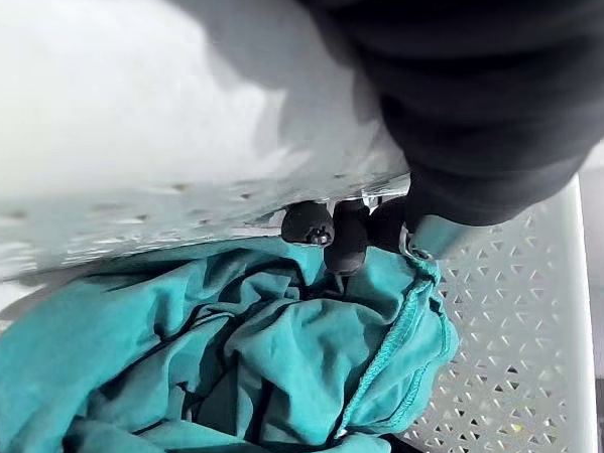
larger camera distance the surface at x=556, y=234 or the surface at x=276, y=381 = the surface at x=556, y=234
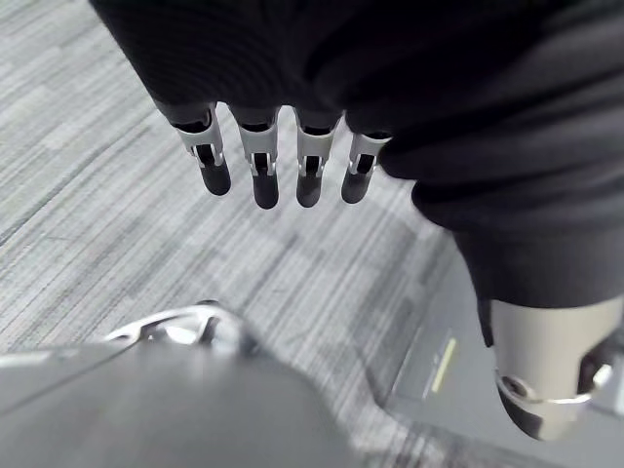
larger camera distance the surface at x=216, y=181 or the surface at x=474, y=339 = the surface at x=474, y=339
